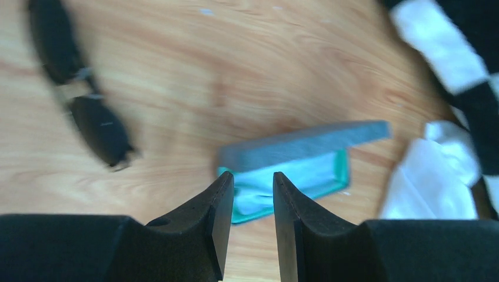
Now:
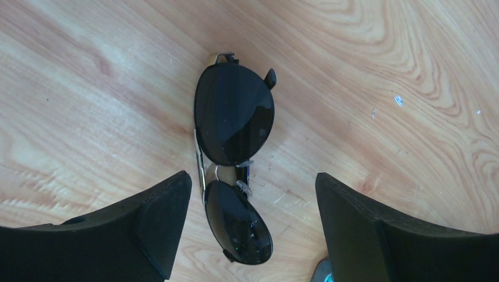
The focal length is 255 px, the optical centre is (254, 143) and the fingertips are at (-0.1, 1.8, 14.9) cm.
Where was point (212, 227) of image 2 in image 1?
[90, 144]
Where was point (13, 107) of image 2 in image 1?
out of view
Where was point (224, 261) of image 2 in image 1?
[123, 187]
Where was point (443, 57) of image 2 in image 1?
out of view
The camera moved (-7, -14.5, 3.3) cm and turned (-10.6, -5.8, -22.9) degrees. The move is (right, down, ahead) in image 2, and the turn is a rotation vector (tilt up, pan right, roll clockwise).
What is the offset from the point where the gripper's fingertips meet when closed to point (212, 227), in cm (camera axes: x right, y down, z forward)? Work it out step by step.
In image 1: (90, 144)
Lens distortion: small
Corrected for the turn = (90, 144) rotated by (10.6, 5.8, 22.9) degrees = (140, 40)
Shift in y = 40 - 227 = -187 px
Pixels from centre = 40 - 143 = -103 px
Depth = (focal length * move down - pixels from centre * move ahead) / shift = (255 * (-14.5) - (-103) * 3.3) / (-187) = (-3697.5 - (-339.9)) / (-187) = -3357.6 / (-187) = 18.0 cm
Right of the camera = (x - centre x) * depth / focal length = (212 - 254) * 18.0 / 255 = -3.0 cm
Down from the camera = (y - centre y) * depth / focal length = (227 - 143) * 18.0 / 255 = 5.9 cm
From the fingertips = (right, down, depth) - fingertips = (-3.0, 5.9, 18.0) - (-0.1, 1.8, 14.9) = (-2.9, 4.1, 3.1) cm
Is that point where the fingertips would close? no
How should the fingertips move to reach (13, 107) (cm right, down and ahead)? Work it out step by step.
In image 1: out of view, so can't triangulate
Estimated depth ≈ 13.8 cm
Right of the camera ≈ -13.2 cm
Down from the camera ≈ -2.0 cm
From the fingertips = (right, down, depth) - fingertips = (-13.2, -2.0, 13.8) - (-0.1, 1.8, 14.9) = (-13.1, -3.8, -1.1) cm
Is that point where the fingertips would close? no
